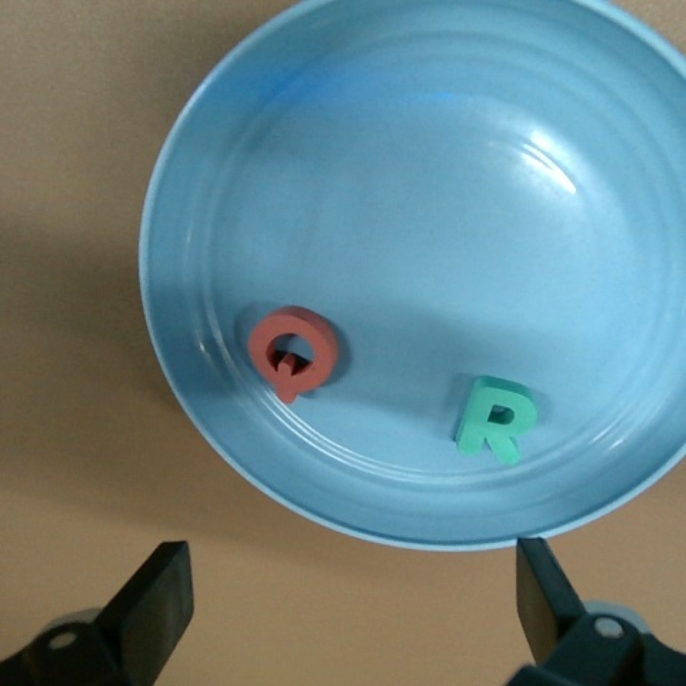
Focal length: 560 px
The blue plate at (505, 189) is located 0.12 m from the end effector's fingertips.
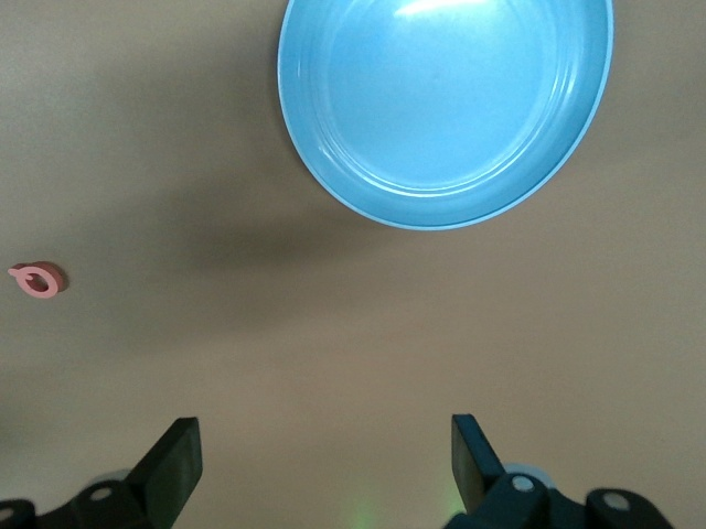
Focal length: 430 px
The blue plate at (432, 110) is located 0.21 m from the end effector's fingertips.
